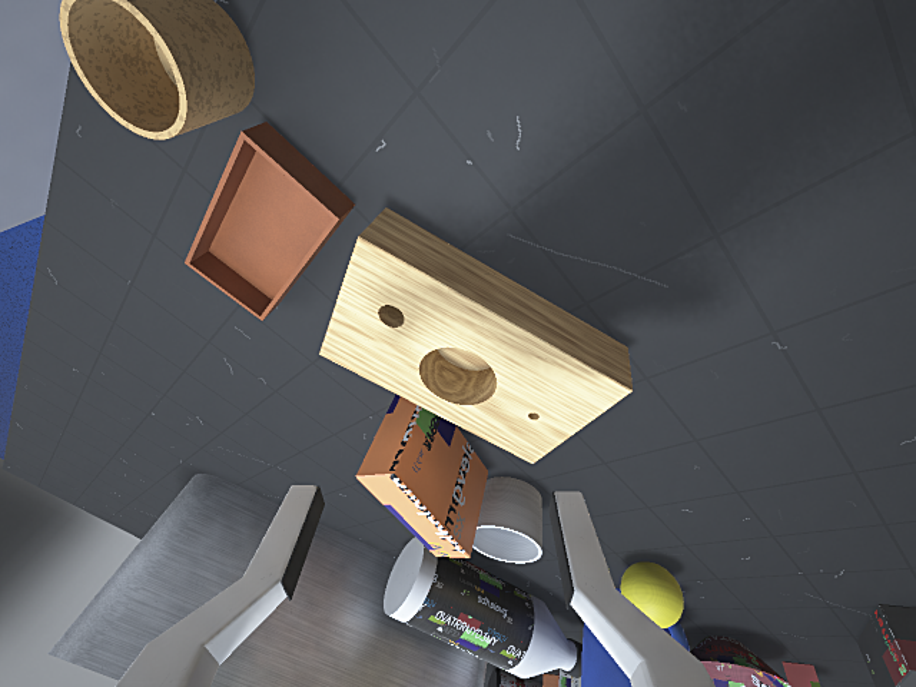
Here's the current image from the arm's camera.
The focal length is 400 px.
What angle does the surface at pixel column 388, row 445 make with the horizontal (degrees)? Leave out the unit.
90
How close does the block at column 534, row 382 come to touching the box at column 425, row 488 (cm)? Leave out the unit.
1.6
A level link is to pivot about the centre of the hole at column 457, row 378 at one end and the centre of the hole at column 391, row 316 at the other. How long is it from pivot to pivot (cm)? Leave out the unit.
4.3
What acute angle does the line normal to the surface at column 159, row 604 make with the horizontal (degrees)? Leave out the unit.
0
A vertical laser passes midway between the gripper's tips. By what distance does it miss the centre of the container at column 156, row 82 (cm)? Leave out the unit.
15.6
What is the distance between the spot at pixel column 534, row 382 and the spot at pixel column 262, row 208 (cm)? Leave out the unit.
14.9
